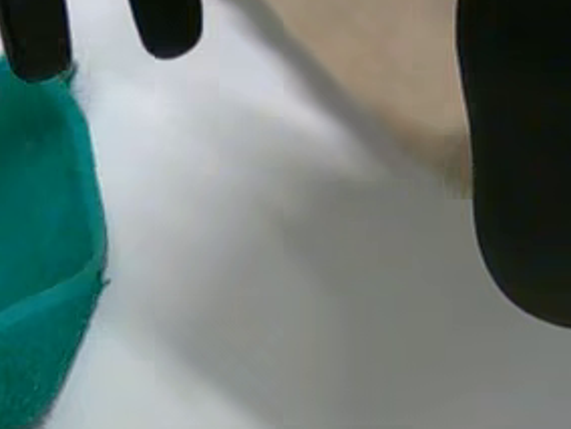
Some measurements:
Q1. Tell me the distance from the camera to pixel <447, 341>.
A1. 228 mm

Q2. Depth reading at pixel <270, 188>?
A2. 286 mm

Q3. is pixel <15, 305> closer than 200 mm to the camera
True or false?
A3. False

